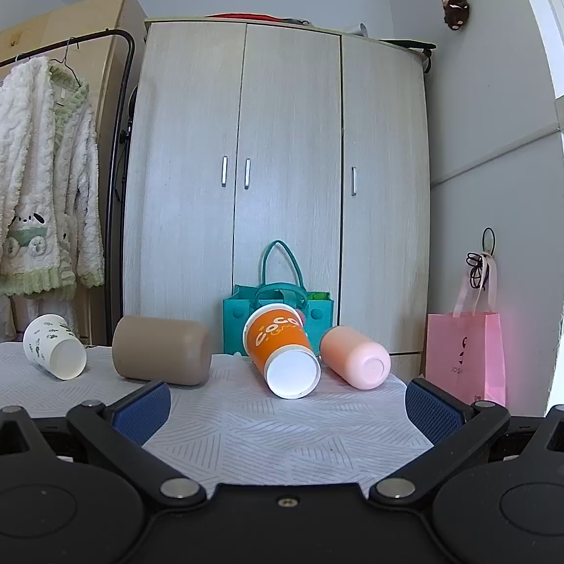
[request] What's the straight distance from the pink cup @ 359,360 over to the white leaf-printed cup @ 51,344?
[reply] Approximately 36.7 cm.
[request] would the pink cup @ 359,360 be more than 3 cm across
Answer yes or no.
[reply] yes
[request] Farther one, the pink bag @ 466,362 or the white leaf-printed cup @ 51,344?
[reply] It's the pink bag.
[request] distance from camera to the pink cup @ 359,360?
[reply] Around 42.0 cm.
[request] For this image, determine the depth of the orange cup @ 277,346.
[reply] The orange cup @ 277,346 sits about 40.4 cm away.
